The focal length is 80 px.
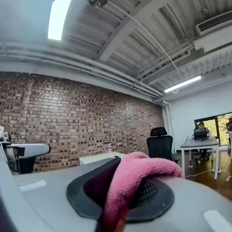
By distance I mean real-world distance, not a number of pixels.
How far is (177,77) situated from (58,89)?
3.602 m

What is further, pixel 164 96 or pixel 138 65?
pixel 164 96

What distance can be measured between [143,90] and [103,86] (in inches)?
51.81

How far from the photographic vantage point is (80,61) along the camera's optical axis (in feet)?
5.466

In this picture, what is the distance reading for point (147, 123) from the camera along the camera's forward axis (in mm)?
2861

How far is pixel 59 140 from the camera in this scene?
53.06 inches

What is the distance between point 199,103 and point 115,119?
130.95 inches

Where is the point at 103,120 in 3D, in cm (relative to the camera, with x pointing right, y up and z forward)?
(-28.4, -11.5, 192.8)

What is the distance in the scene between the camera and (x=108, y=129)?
1.954m

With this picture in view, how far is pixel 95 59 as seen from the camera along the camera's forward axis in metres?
1.777

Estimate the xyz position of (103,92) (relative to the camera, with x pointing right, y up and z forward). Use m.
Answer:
(-0.326, 0.577, 2.082)

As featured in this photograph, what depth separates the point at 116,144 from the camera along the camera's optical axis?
200.0 cm

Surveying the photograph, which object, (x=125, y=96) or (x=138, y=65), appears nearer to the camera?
(x=138, y=65)

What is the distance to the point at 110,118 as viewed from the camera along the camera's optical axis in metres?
2.045

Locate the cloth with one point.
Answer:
[135, 177]

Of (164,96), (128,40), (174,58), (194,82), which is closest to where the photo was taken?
(128,40)

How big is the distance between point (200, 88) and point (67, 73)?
405.5cm

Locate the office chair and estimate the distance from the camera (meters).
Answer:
[161,143], 1.456 meters

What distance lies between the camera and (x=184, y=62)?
152.4 centimetres
